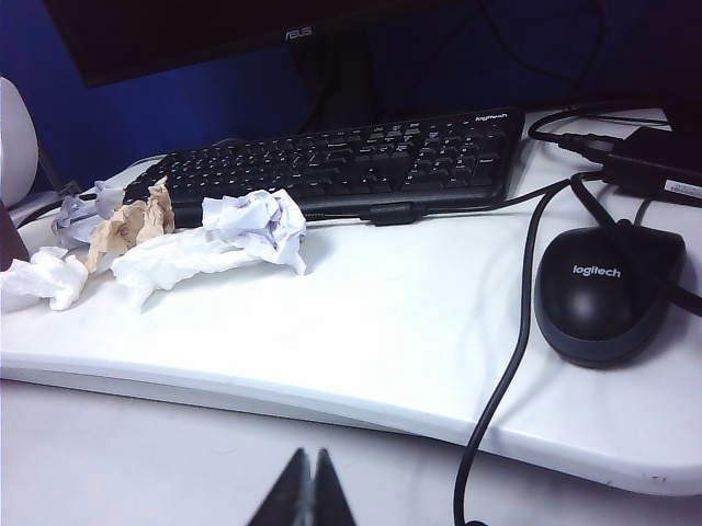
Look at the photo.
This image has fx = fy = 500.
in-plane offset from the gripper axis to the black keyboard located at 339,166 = 0.016 m to the left; 0.085 m down
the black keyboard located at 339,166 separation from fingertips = 0.391 m
